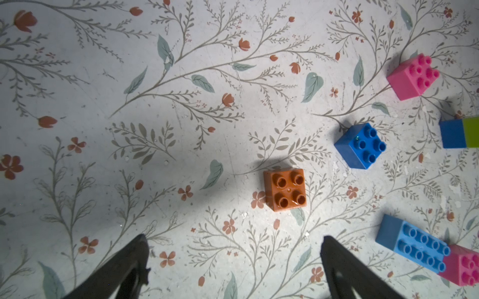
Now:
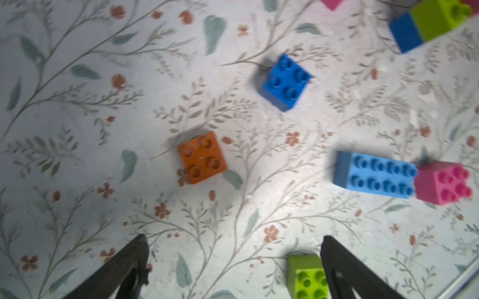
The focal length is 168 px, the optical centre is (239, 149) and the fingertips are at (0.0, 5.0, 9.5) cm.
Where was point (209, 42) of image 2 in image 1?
[307, 93]
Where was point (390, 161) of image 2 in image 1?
[429, 236]
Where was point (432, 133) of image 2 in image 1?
[455, 219]
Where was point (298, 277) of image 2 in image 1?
out of view
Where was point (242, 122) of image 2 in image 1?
[316, 166]
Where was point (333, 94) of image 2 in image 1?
[389, 164]
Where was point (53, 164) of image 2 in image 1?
[146, 154]
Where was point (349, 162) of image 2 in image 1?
[400, 228]
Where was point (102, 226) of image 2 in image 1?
[170, 227]
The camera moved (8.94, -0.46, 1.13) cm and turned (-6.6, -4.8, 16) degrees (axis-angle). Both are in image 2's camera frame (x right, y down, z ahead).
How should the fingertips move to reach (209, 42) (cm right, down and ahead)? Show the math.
In image 1: (307, 93)
Lens distortion: small
With the camera's turn undone = (307, 93) rotated by (6.6, 4.8, -16) degrees = (305, 48)
Parallax in x = 305 - 209 = 96 px
Pixels from centre = 305 - 239 = 66 px
Depth = (focal length × move right - pixels from centre × move ahead) / parallax = (168 × 8.94 - 66 × 1.13) / 96 = (1501.92 - 74.58) / 96 = 1427.34 / 96 = 14.9 cm
Right of the camera ≈ -2.6 cm
Down from the camera ≈ -8.9 cm
Offset = (right, down, depth) - fingertips = (-2.6, -8.9, 14.9) - (0.0, 5.0, 9.5) = (-2.6, -13.9, 5.4) cm
Between the fingers? no
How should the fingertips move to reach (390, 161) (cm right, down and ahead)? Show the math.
In image 1: (429, 236)
Lens distortion: small
With the camera's turn undone = (429, 236) rotated by (6.6, 4.8, -16) degrees = (472, 161)
Parallax in x = 472 - 390 = 82 px
Pixels from centre = 472 - 239 = 233 px
Depth = (focal length × move right - pixels from centre × move ahead) / parallax = (168 × 8.94 - 233 × 1.13) / 82 = (1501.92 - 263.29) / 82 = 1238.63 / 82 = 15.1 cm
Right of the camera = (x - centre x) × depth / focal length = (390 - 239) × 15.1 / 168 = 13.6 cm
Down from the camera = (y - centre y) × depth / focal length = (161 - 149) × 15.1 / 168 = 1.1 cm
Offset = (right, down, depth) - fingertips = (13.6, 1.1, 15.1) - (0.0, 5.0, 9.5) = (13.6, -3.9, 5.6) cm
Between the fingers? no
